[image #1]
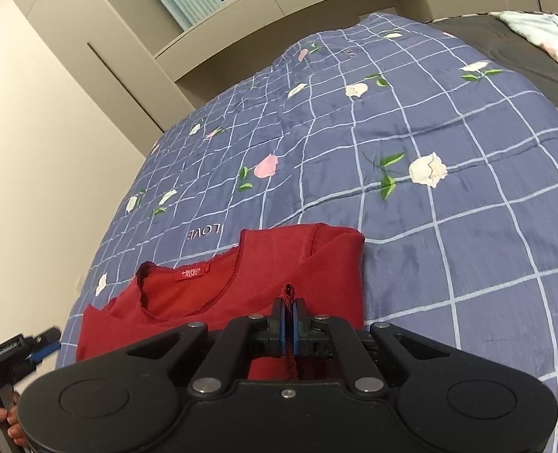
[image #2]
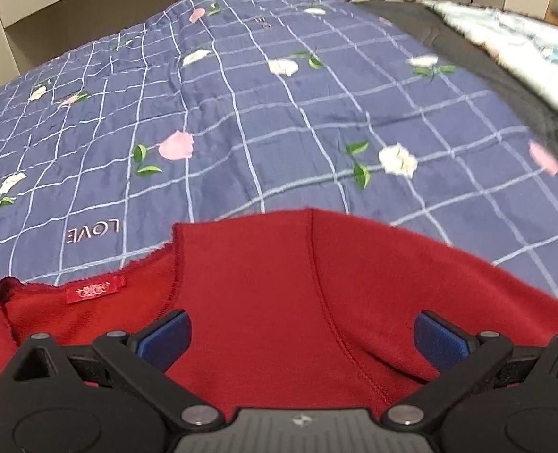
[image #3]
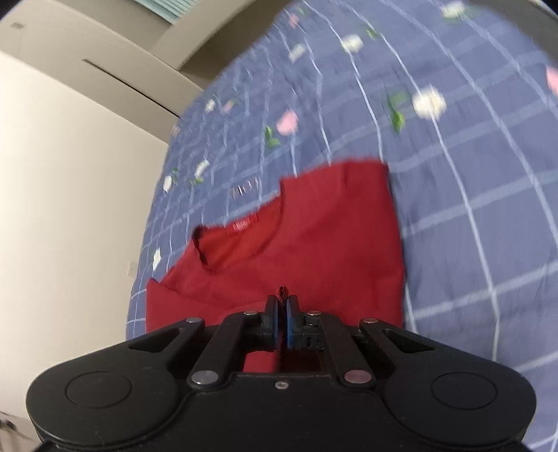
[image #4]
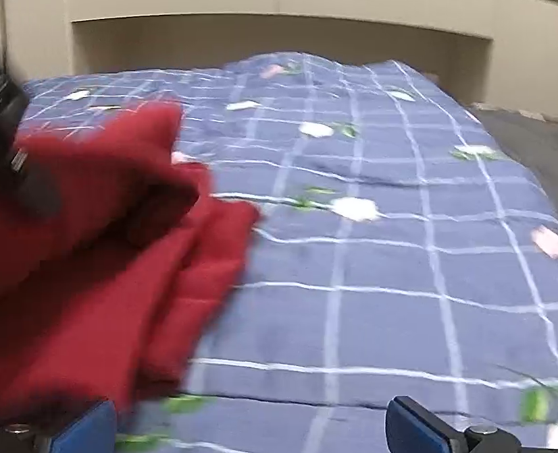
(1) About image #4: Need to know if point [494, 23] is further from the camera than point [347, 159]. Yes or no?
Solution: Yes
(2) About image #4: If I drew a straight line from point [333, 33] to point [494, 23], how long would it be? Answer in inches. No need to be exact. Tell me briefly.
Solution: Around 23 inches.
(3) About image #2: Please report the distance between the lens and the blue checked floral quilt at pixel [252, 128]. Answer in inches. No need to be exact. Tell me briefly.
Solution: Looks like 14 inches.
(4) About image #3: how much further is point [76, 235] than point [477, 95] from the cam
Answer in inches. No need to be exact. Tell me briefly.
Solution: 35 inches more distance.
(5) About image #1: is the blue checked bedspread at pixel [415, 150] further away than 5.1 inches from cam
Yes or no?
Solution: Yes
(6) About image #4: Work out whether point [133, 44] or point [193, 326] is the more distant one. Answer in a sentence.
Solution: Point [133, 44] is more distant.
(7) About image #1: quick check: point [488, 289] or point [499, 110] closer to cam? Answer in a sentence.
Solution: Point [488, 289] is closer.
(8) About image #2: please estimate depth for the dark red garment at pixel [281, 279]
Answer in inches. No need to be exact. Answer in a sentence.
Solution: I'd say 9 inches.
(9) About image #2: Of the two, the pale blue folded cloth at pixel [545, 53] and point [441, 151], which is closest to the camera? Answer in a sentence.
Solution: It's point [441, 151].
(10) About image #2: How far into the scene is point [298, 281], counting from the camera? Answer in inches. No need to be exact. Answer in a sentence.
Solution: It's 9 inches away.
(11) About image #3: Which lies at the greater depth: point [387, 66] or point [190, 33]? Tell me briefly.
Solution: point [190, 33]
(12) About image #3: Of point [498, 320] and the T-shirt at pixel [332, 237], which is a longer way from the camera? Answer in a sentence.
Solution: It's the T-shirt at pixel [332, 237].
